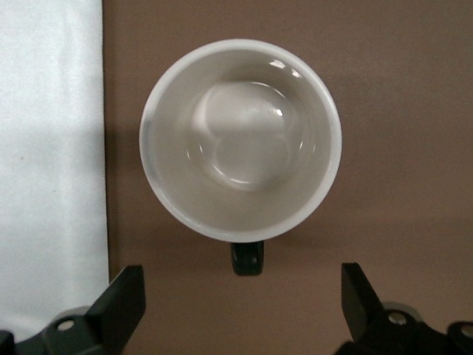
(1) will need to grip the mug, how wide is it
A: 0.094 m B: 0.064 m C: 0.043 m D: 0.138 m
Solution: A
